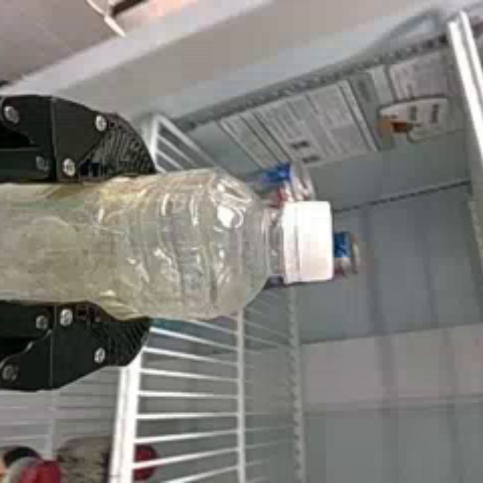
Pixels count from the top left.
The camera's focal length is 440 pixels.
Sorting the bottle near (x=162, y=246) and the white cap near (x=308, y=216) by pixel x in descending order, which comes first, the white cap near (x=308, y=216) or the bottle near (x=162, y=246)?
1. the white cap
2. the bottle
1. the white cap
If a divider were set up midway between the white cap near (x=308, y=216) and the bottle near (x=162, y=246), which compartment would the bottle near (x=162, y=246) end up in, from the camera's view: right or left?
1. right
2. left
2. left
